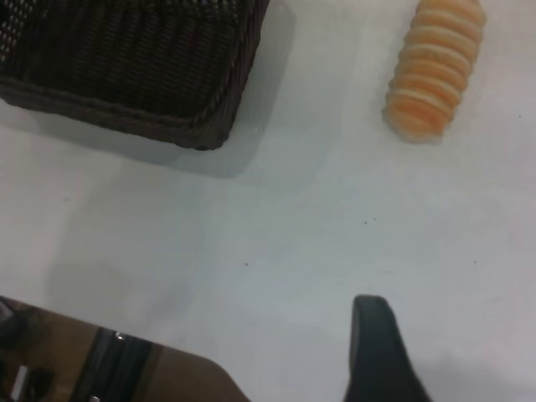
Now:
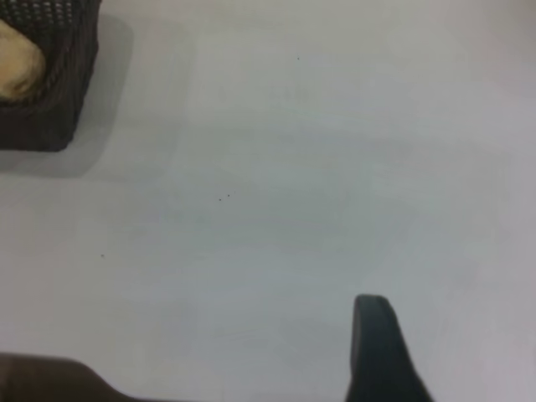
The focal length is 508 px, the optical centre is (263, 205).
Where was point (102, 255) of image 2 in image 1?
[246, 262]
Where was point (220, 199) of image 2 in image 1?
[366, 221]
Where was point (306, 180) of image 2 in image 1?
[464, 211]
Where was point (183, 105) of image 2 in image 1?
[340, 109]
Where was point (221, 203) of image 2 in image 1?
[367, 225]
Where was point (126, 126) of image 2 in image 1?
[279, 128]
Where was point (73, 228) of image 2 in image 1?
[222, 230]
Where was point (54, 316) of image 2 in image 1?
[200, 314]
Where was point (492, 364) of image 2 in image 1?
out of view
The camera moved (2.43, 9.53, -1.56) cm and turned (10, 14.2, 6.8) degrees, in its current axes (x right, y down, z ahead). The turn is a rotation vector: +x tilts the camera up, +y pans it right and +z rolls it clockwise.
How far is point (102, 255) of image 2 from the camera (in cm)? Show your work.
Match in image 1: (246, 262)
Lens distortion: small
Without the rotation = (246, 262) rotated by (-10, -14.2, -6.8) degrees = (126, 369)
Shift in y = 369 - 255 = 114 px
Pixels from centre = 369 - 205 = 164 px
Depth = (focal length * move down - pixels from centre * move ahead) / shift = (508 * 9.53 - 164 * (-1.56)) / 114 = (4841.24 - (-255.84)) / 114 = 5097.08 / 114 = 44.7 cm
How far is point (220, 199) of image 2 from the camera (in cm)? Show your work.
Match in image 1: (366, 221)
Lens distortion: small
Without the rotation = (366, 221) rotated by (-10, -14.2, -6.8) degrees = (246, 305)
Shift in y = 305 - 199 = 106 px
Pixels from centre = 305 - 205 = 100 px
Depth = (focal length * move down - pixels from centre * move ahead) / shift = (508 * 9.53 - 100 * (-1.56)) / 106 = (4841.24 - (-156)) / 106 = 4997.24 / 106 = 47.1 cm
